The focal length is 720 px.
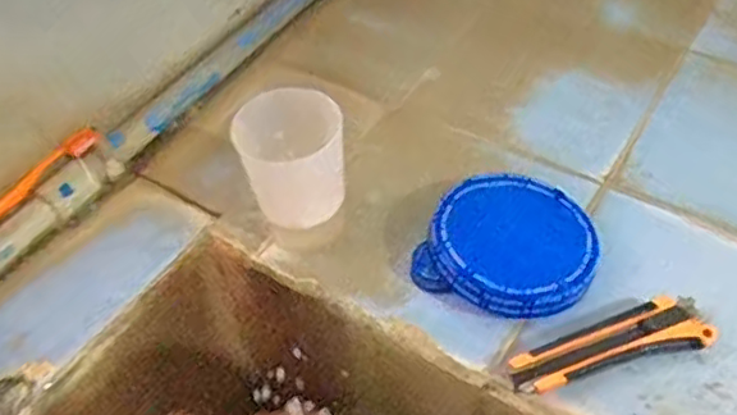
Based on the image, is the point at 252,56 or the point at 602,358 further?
the point at 252,56

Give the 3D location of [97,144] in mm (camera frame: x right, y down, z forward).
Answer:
(-230, -54, 611)

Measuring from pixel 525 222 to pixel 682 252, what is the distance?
11.9cm

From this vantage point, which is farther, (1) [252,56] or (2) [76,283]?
(1) [252,56]

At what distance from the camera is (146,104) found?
0.67m

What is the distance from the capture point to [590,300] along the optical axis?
1.721 ft

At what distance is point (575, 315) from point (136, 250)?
346mm

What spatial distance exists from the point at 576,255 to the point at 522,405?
4.49 inches

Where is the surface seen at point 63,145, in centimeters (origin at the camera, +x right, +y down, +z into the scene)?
(-25.5, -5.2, 60.0)

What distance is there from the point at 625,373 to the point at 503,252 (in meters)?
0.11

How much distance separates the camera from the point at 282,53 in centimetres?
73.6

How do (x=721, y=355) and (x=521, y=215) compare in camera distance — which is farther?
(x=521, y=215)

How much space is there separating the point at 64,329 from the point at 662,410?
0.42 meters

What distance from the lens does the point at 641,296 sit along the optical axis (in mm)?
516

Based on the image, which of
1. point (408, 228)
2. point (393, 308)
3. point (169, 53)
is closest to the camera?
point (393, 308)

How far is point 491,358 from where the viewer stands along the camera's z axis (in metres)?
0.48

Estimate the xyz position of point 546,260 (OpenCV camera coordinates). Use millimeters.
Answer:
(125, 37, 501)

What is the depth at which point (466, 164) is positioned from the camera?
0.61 meters

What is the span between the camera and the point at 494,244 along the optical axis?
0.50 meters

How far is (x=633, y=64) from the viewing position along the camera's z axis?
2.448 ft

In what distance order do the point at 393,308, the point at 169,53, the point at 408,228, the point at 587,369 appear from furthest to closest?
1. the point at 169,53
2. the point at 408,228
3. the point at 393,308
4. the point at 587,369

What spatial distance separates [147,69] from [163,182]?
12.1cm

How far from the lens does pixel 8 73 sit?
58.3 centimetres
